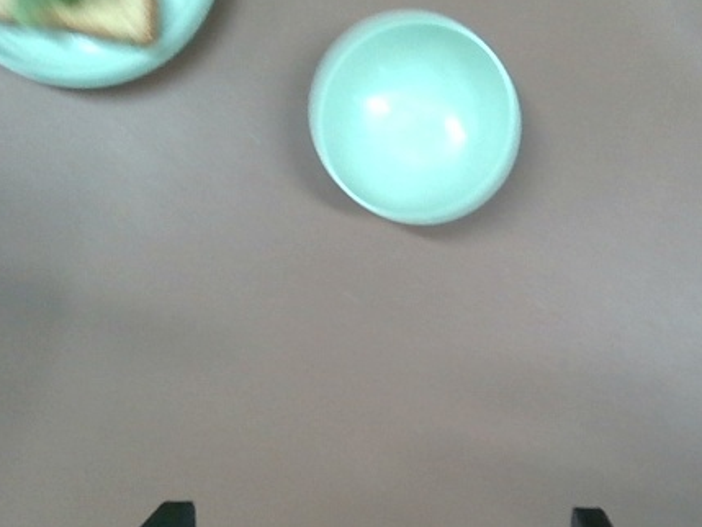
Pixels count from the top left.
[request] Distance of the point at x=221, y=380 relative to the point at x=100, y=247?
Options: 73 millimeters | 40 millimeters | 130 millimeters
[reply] 130 millimeters
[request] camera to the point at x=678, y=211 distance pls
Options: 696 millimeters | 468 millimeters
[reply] 468 millimeters
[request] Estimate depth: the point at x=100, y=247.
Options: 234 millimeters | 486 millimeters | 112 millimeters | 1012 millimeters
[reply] 486 millimeters
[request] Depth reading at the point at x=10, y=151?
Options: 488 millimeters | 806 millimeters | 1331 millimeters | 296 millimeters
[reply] 488 millimeters
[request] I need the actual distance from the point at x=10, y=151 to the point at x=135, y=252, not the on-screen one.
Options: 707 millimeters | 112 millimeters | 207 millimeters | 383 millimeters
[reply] 112 millimeters
